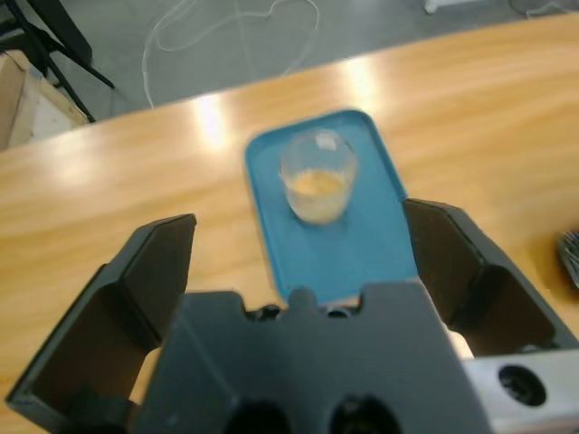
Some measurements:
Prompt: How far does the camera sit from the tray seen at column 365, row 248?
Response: ~29.8 cm

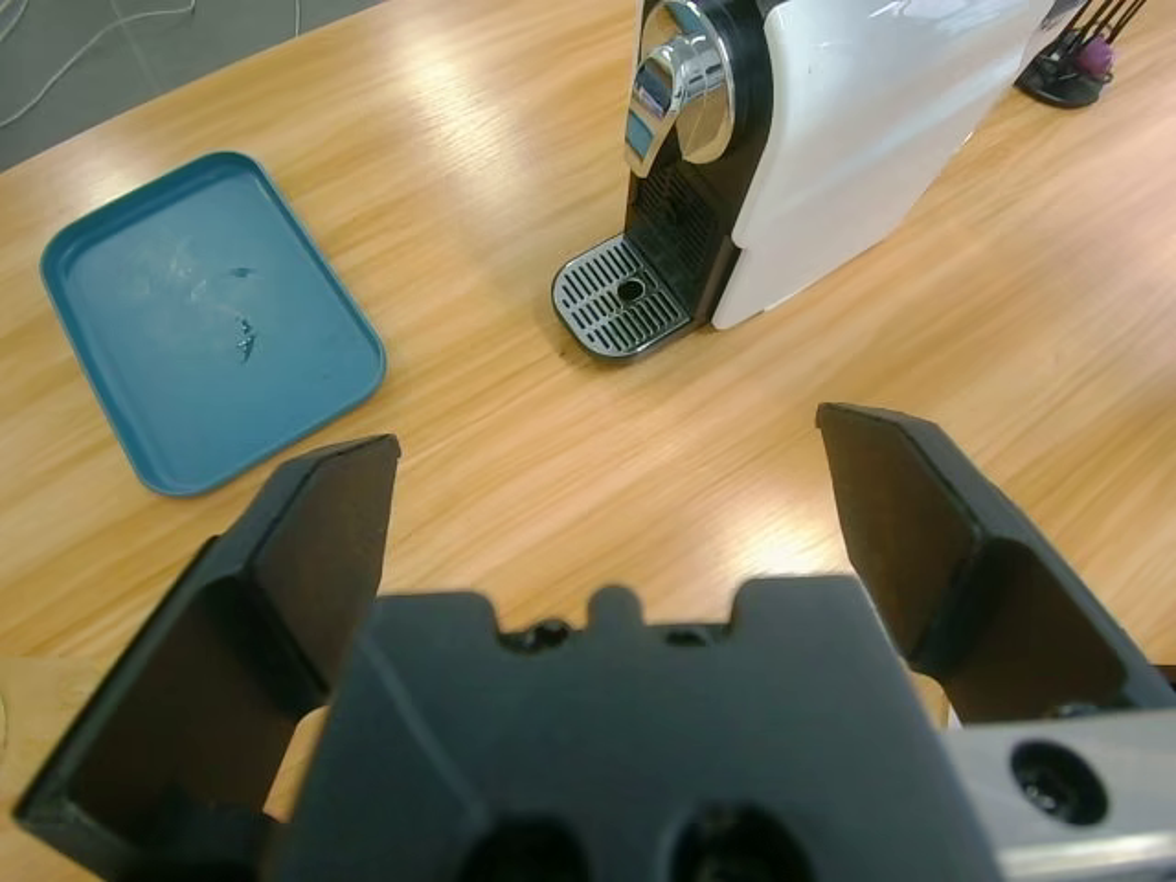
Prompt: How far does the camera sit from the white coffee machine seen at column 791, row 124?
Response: ~22.6 cm

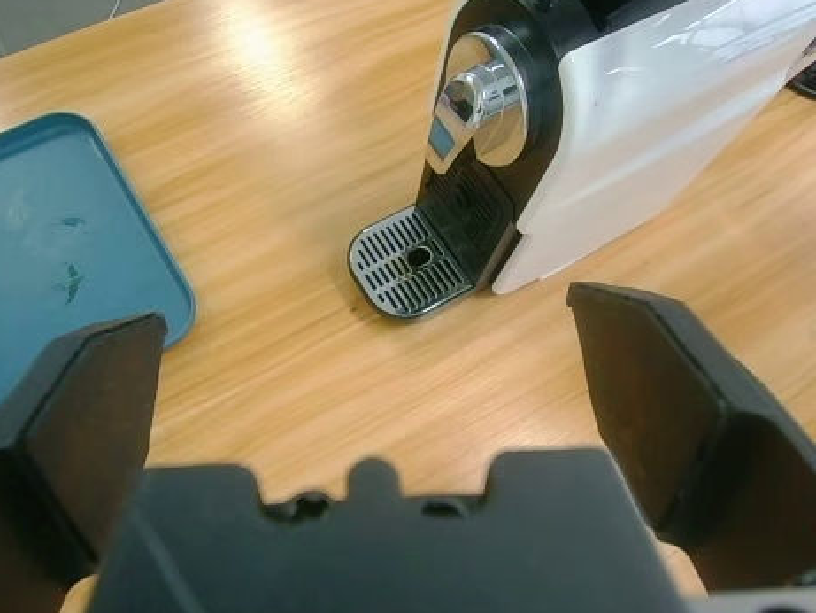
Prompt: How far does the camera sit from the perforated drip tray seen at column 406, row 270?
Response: ~39.9 cm

